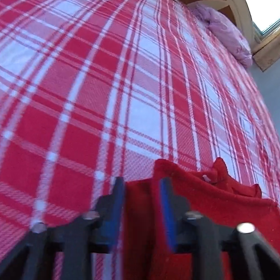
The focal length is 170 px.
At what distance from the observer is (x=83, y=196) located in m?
0.117

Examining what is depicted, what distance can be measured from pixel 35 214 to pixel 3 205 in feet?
0.077

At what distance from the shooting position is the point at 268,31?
109.8 cm

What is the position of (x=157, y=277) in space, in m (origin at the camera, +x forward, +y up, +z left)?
(0.105, -0.108, -0.014)

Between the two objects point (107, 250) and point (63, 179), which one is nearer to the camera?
point (107, 250)

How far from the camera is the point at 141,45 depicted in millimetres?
260

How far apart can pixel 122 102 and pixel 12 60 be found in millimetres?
128

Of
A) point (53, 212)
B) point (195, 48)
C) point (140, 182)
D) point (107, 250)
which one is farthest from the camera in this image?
point (195, 48)

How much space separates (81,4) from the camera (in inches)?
9.24

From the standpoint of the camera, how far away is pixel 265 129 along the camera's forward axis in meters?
0.513

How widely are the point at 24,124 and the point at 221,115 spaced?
0.321 meters

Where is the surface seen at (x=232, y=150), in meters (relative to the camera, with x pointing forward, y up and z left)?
(0.276, -0.018, -0.162)

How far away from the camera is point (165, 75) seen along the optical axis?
10.01 inches

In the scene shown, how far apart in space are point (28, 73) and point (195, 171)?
208 mm

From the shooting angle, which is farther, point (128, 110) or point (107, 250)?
point (128, 110)

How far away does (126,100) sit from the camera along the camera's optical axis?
0.185 metres

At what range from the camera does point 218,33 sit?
847 mm
